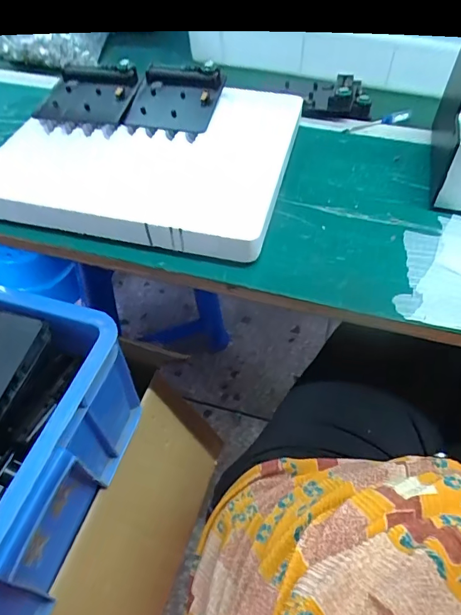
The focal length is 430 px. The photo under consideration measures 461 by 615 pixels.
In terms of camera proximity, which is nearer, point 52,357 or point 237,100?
point 52,357

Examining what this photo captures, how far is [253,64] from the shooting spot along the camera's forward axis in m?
0.75

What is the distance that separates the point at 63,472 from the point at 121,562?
244mm

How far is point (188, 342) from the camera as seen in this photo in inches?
49.38

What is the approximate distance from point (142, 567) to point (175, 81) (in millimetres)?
665

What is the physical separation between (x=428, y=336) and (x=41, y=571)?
442 mm

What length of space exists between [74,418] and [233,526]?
176 millimetres

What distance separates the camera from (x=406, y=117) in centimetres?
66.0

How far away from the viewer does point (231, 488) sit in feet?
1.38

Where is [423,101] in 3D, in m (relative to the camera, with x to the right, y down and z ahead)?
(0.308, -0.330, 0.692)

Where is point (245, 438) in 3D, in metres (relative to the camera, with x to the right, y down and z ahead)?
(0.037, 0.328, 1.082)

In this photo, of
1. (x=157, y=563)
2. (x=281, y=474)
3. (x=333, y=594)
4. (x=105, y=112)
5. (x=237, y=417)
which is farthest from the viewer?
(x=237, y=417)

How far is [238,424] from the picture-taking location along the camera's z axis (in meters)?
1.09

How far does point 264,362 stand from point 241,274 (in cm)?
87.7

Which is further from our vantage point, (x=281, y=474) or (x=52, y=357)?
(x=52, y=357)

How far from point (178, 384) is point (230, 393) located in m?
0.14

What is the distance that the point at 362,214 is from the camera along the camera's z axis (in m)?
0.48

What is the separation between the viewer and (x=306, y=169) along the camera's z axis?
20.11 inches

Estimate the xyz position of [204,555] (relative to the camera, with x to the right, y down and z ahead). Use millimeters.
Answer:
(-25, 230, 401)

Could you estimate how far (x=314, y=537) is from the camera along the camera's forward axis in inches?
10.98

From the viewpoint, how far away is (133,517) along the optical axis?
1.886 ft

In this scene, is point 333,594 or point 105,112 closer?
point 333,594

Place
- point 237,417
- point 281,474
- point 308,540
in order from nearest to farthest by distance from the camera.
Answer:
point 308,540 → point 281,474 → point 237,417
